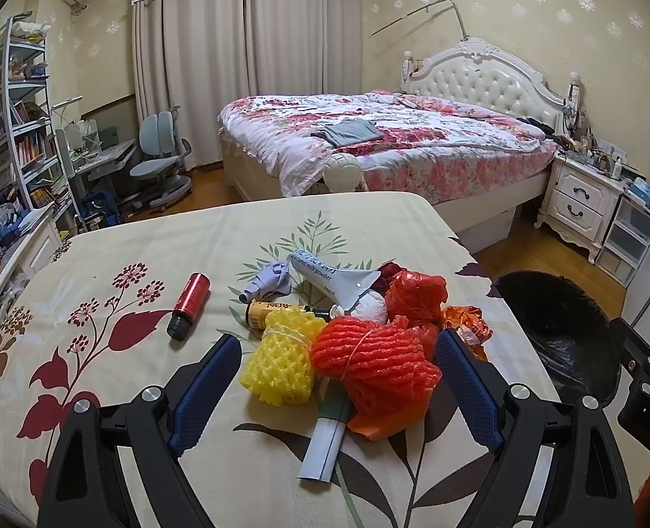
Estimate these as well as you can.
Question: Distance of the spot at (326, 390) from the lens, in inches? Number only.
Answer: 7.5

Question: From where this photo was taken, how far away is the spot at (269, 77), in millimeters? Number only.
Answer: 2370

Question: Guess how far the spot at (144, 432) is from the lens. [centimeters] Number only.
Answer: 5.2

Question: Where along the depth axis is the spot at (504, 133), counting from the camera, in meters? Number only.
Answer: 1.149

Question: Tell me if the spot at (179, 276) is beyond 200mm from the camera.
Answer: yes

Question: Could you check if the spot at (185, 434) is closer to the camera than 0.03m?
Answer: no

